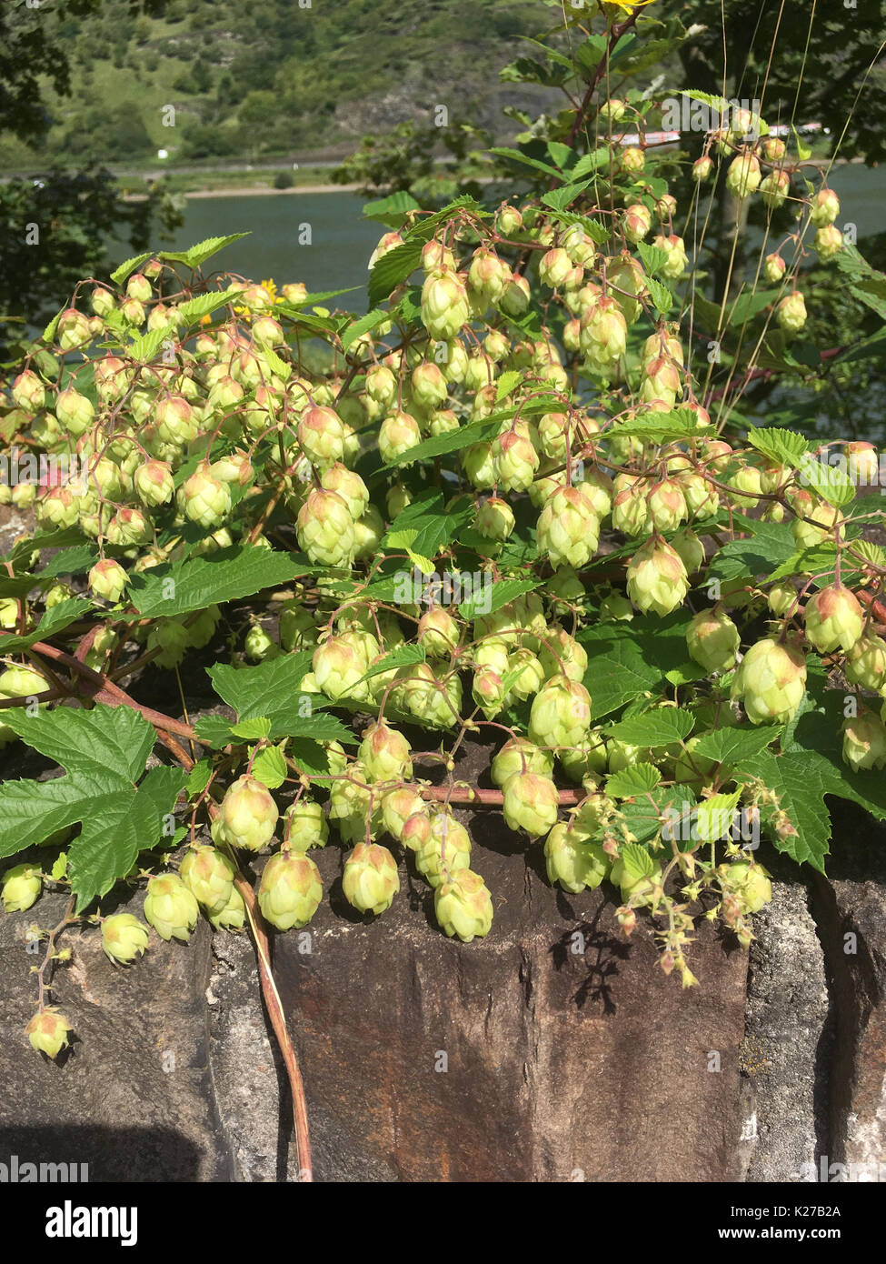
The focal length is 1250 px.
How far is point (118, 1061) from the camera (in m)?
0.542
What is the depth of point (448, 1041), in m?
0.514
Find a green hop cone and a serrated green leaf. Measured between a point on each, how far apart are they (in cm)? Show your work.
Green hop cone: at (771, 681), depth ≈ 46.5 cm
Serrated green leaf: at (209, 580), depth ≈ 55.7 cm
Gap across the image ≈ 23.1 cm
Depth gap = 55.7 − 46.5 = 9.2 cm
Total distance = √(gap across the image² + depth gap²) = √(23.1² + 9.2²) = 24.9 cm
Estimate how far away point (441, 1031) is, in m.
0.514
